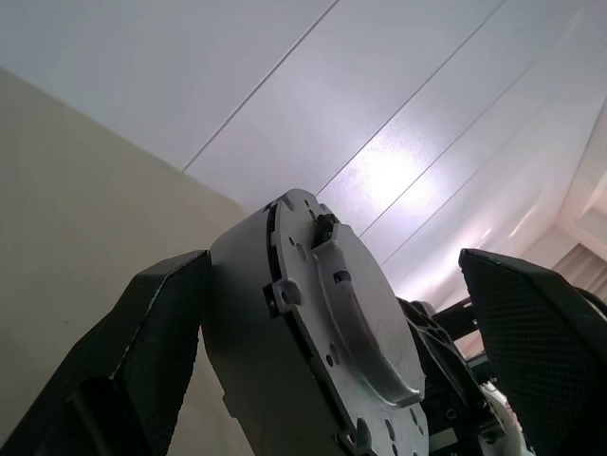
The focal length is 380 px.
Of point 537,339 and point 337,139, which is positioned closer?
point 537,339

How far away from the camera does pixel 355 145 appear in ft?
3.083

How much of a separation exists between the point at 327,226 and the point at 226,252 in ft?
0.113

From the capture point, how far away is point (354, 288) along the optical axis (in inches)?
3.72

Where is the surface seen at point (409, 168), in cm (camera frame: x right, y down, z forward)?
(29.9, -17.9, 106.6)

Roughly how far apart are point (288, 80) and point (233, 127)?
0.150 metres

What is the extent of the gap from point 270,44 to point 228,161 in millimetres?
254

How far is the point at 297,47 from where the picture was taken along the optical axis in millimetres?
737

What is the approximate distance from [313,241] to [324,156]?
0.855m

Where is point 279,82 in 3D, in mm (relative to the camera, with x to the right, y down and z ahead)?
(-50, -305, 764)

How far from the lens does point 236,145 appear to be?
80.8 cm

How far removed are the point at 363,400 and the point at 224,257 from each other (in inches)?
1.88

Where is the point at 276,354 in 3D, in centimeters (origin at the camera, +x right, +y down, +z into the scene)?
(-0.6, 2.6, 7.9)

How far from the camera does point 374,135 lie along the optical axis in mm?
939

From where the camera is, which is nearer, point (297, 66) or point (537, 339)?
point (537, 339)

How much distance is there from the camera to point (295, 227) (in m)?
0.105

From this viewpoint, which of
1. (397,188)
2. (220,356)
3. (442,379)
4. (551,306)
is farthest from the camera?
(397,188)

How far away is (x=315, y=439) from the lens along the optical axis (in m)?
0.076

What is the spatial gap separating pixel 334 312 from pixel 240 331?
23 millimetres

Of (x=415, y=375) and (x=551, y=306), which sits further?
(x=415, y=375)

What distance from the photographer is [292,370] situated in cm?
7.7

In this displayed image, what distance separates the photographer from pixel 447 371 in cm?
14.6

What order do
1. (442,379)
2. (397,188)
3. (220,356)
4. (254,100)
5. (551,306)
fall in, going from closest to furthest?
1. (551,306)
2. (220,356)
3. (442,379)
4. (254,100)
5. (397,188)
